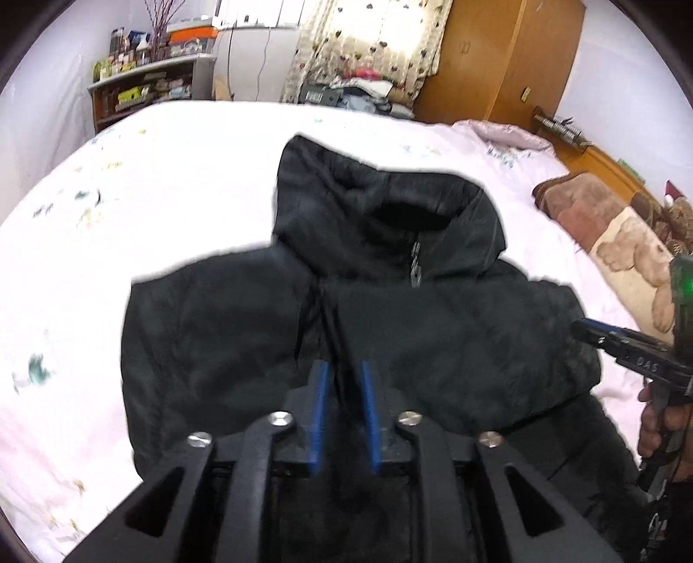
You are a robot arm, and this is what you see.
**nearer the camera? the surface at [223, 96] or the surface at [157, 186]**
surface at [157, 186]

**Find the depth of the surface at [144, 385]. Measure in centimetres.**
11.8

**Next, the distance between the surface at [306, 230] and the black hooded jacket at [433, 312]. Measure in centimetres. If it isn't there, say "NOT_FOUND".**
13.8

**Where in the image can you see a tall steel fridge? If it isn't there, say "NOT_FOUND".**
NOT_FOUND

**Give the pixel coordinates of a bed. If it isn't there, say "NOT_FOUND".**
[173, 182]

